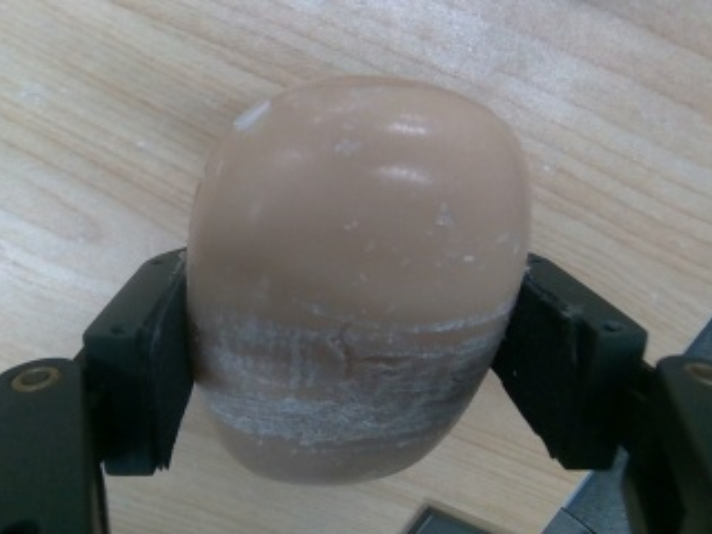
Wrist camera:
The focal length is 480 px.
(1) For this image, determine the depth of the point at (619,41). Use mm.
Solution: about 109 millimeters
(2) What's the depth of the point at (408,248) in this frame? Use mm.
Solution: about 73 millimeters
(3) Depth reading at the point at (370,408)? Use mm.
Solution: about 82 millimeters
